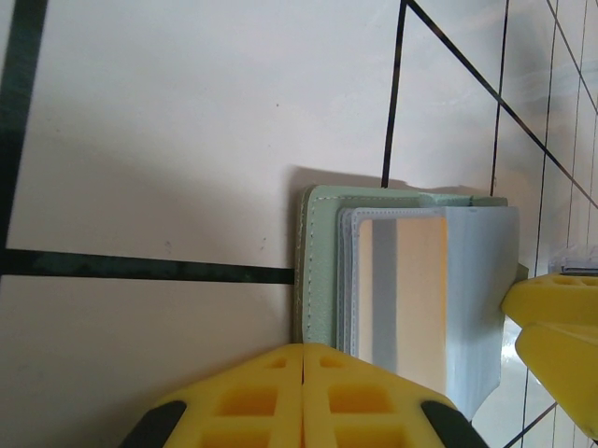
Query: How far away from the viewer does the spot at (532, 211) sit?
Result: Approx. 0.247m.
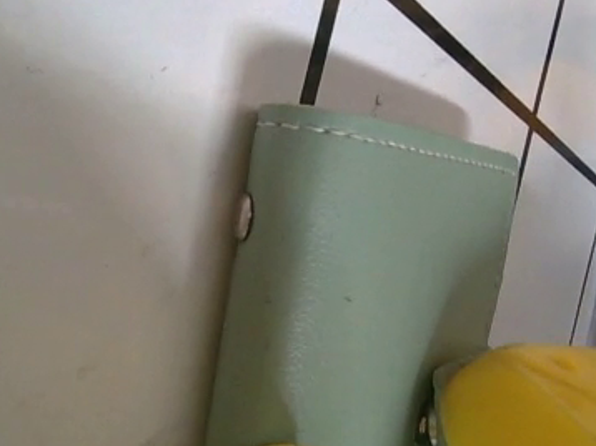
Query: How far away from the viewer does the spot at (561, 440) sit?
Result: Approx. 0.099m.
